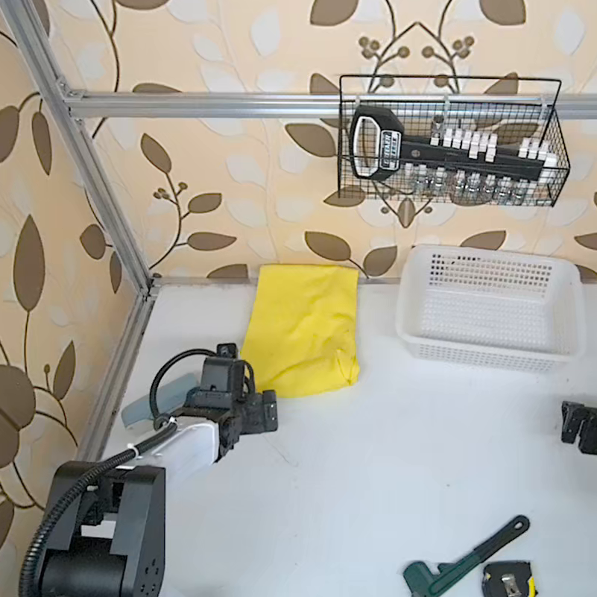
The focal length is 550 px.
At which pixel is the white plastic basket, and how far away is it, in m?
(475, 305), 1.187 m
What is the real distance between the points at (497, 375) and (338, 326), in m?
0.330
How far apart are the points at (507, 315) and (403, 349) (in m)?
0.243
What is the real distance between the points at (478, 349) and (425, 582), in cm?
40.7
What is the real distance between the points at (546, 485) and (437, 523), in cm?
20.0
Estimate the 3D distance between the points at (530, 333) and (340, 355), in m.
0.403
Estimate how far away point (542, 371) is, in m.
1.045
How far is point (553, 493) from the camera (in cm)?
93.8
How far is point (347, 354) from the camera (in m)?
1.036
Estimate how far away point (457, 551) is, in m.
0.855
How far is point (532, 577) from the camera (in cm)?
81.8
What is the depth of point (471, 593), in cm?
82.3
